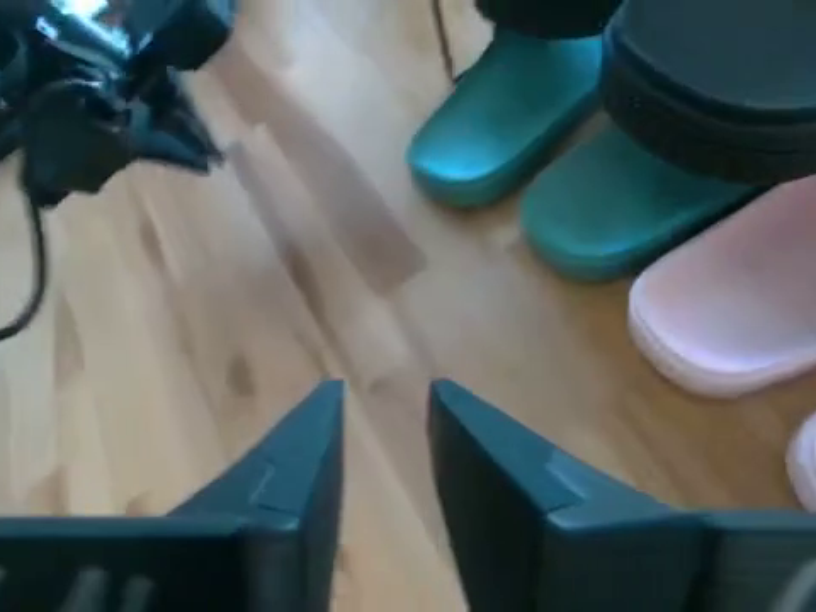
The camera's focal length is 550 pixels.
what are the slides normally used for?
they're worn on the feet for walking around.
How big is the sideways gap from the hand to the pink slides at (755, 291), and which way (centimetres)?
19.9 cm right.
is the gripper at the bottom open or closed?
it's open, with a gap between its two fingers.
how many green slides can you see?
there are two green slides.
